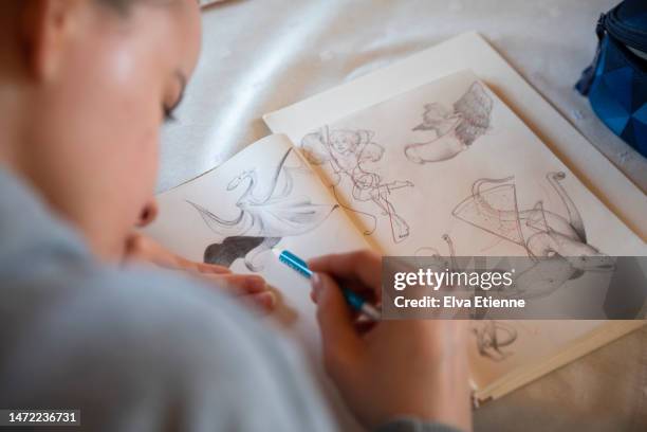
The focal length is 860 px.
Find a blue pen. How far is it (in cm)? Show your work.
Pixel: (347, 292)
Edges: (274, 249), (379, 317)
Size in pixels = sqrt((379 - 274)**2 + (317 - 249)**2) = 125 px
True size ~ 10.5 cm
Depth = focal length * true size / size in pixels = 860 * 10.5 / 125 = 72.2 cm
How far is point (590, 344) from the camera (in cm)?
72.3
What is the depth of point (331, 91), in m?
0.916
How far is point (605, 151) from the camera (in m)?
0.848
